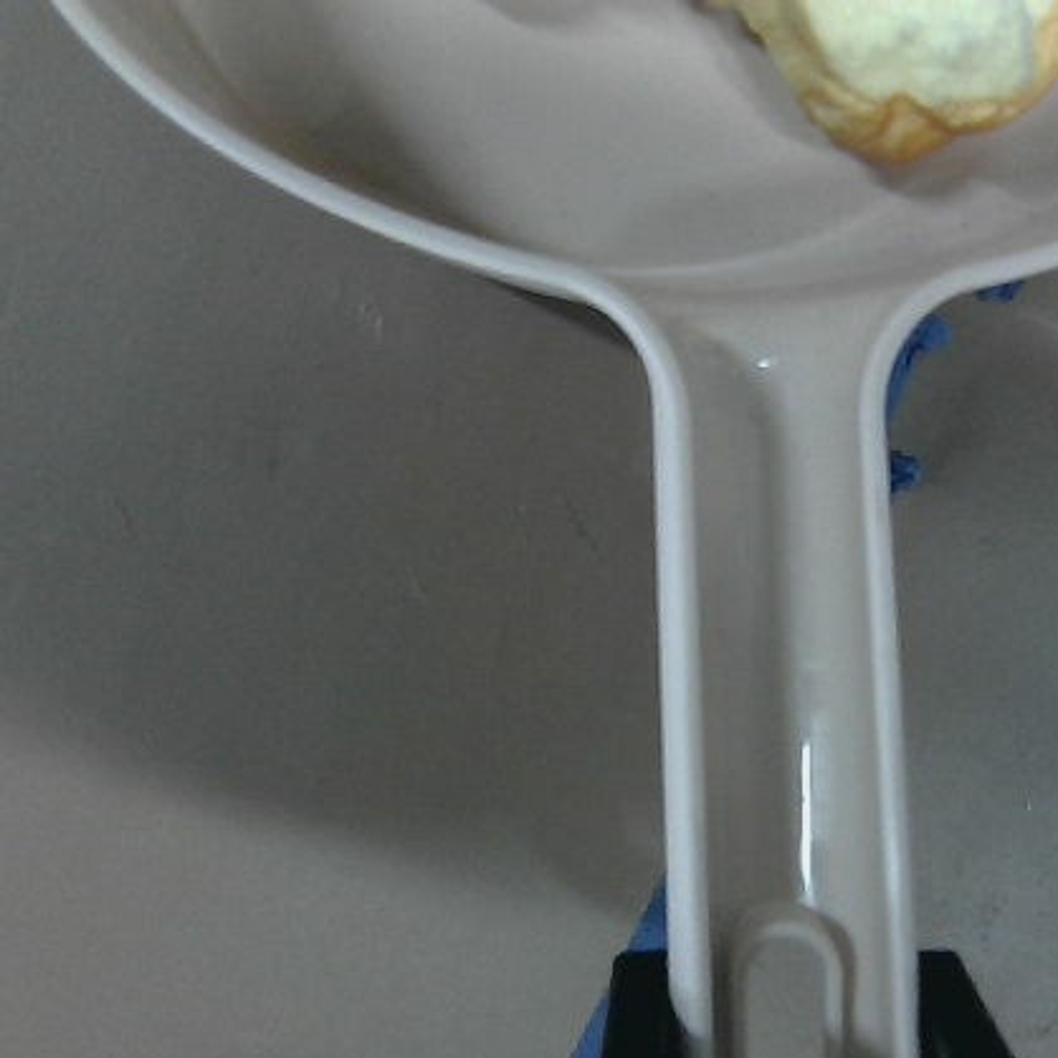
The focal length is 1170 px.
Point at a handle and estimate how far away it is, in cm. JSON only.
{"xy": [780, 697], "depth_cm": 15.1}
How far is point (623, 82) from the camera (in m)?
0.205
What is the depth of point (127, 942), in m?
0.217
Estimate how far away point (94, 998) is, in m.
0.217
